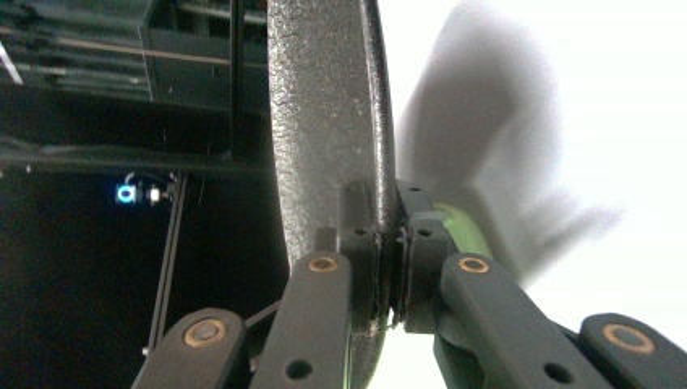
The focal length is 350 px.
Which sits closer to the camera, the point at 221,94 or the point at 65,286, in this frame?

the point at 65,286

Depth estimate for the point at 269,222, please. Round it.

146 cm

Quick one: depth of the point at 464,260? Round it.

7 cm

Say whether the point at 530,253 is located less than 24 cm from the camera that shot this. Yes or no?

yes

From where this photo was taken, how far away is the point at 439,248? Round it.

8 cm

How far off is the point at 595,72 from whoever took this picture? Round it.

11 cm

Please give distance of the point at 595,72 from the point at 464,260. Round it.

8 cm

